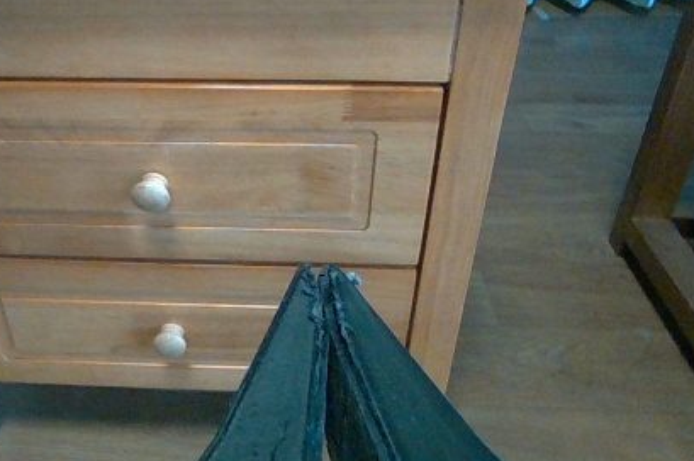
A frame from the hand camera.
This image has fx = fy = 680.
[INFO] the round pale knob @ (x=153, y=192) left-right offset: Left: 7.1 centimetres
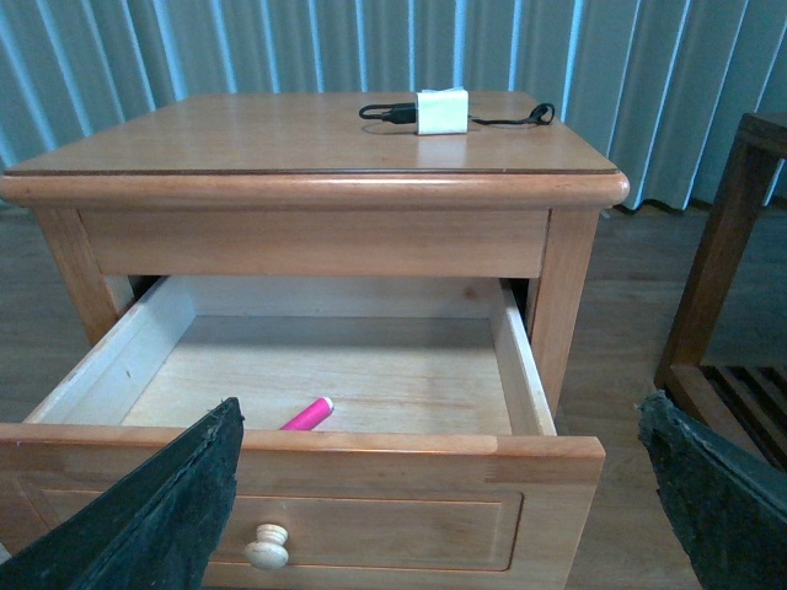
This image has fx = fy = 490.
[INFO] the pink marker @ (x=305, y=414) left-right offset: Left: 8.3 centimetres
